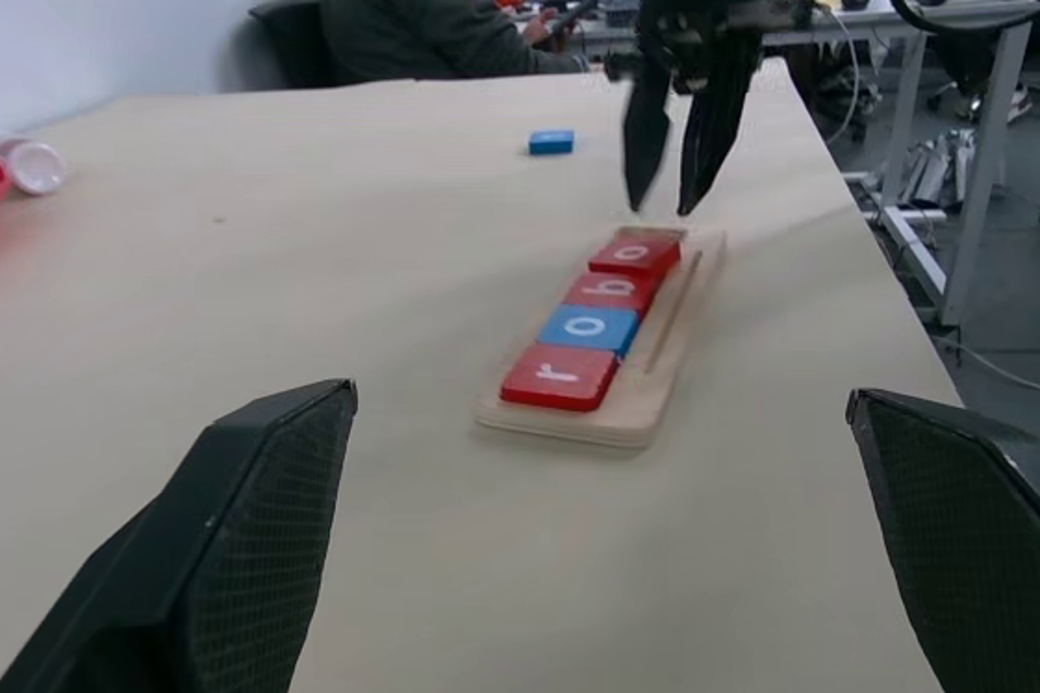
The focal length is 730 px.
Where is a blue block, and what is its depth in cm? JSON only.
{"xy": [573, 327], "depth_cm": 24.8}
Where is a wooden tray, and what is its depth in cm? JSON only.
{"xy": [627, 423], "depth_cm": 21.0}
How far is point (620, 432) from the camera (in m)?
0.210
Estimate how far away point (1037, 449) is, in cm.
7.0
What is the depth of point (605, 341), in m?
0.238
